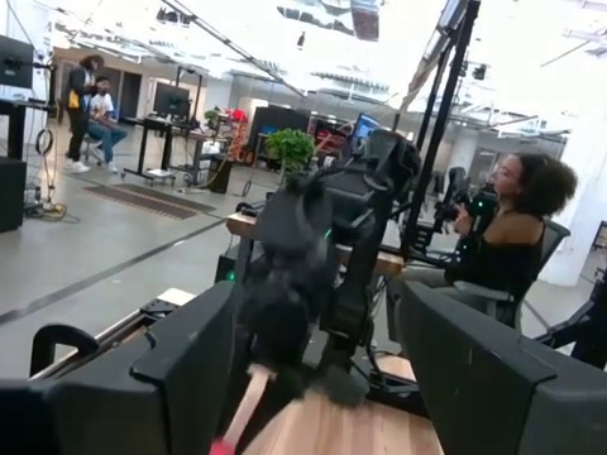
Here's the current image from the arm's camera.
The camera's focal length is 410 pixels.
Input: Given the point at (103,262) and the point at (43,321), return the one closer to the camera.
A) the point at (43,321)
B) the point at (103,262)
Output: A
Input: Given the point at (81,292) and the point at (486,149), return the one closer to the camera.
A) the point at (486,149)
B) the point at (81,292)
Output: B
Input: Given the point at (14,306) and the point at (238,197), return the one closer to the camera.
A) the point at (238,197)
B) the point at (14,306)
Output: B
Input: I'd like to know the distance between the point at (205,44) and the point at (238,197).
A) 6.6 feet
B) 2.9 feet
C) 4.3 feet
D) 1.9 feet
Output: A
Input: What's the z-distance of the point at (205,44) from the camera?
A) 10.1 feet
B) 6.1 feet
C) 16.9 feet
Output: C
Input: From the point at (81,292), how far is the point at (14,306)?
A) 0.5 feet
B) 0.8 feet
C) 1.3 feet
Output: C
